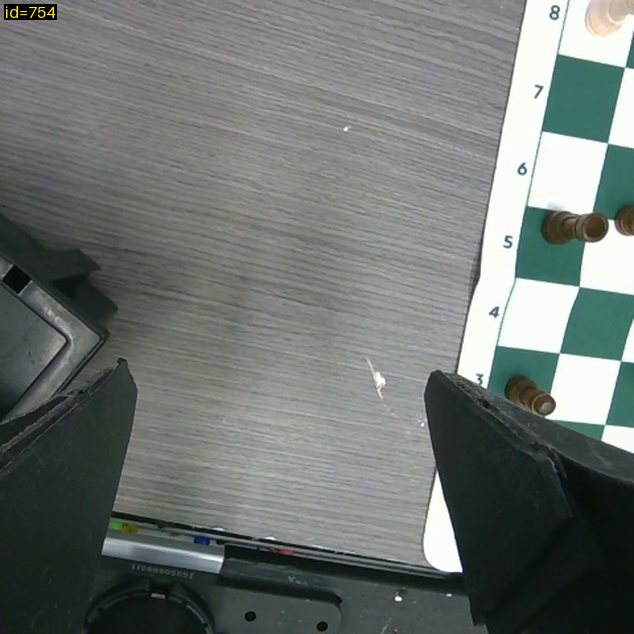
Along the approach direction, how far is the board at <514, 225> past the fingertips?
12.2 centimetres.
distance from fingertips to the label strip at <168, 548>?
17.4 centimetres.
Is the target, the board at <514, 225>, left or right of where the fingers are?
Right.
